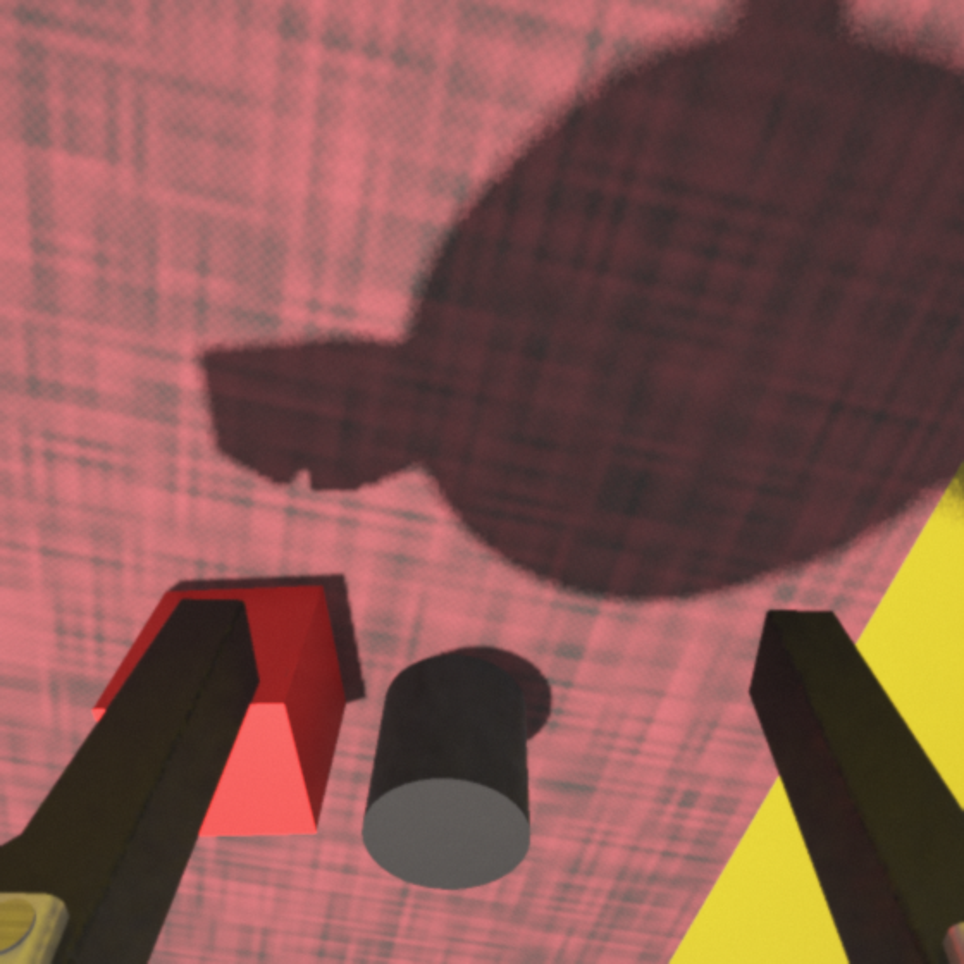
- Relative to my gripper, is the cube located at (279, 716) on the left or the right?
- The cube located at (279, 716) lies to the gripper's left.
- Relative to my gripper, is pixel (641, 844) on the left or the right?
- Pixel (641, 844) lies to the gripper's right.
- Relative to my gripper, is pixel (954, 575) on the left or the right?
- Pixel (954, 575) lies to the gripper's right.
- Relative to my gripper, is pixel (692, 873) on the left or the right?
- Pixel (692, 873) lies to the gripper's right.
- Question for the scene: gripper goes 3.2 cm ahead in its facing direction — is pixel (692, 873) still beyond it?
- Yes.
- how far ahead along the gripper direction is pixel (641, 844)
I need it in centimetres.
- The approach depth from the fingertips to pixel (641, 844) is about 4.8 cm.
